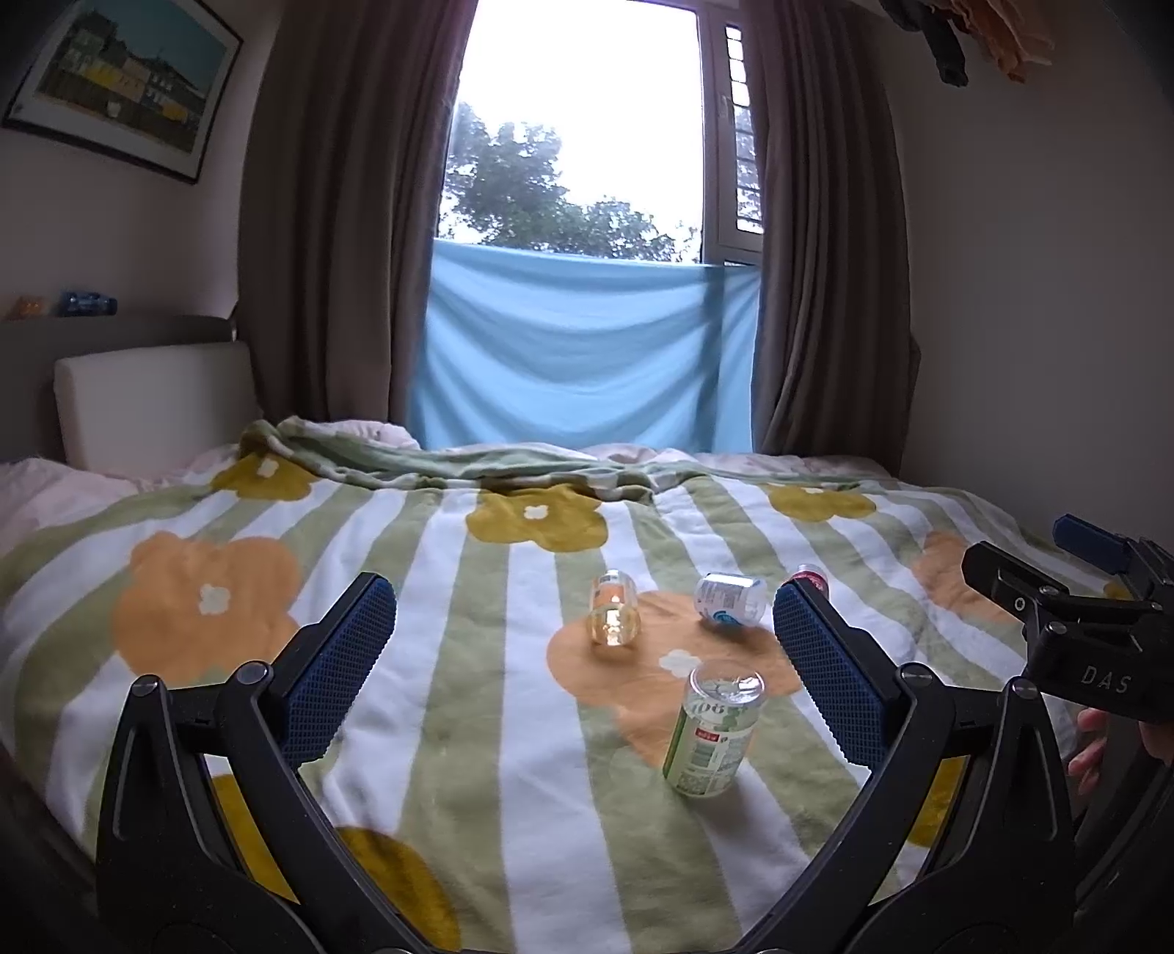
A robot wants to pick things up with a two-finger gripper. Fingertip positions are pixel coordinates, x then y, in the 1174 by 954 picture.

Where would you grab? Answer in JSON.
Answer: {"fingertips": [[583, 606], [643, 608]]}

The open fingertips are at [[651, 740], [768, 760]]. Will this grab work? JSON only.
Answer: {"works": false, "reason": "misses"}

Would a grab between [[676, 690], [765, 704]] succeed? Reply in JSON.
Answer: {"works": true}

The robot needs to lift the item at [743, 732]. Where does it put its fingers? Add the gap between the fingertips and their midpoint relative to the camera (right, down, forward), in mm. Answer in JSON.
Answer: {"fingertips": [[668, 698], [770, 721]], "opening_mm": 82, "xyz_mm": [100, 198, 292]}

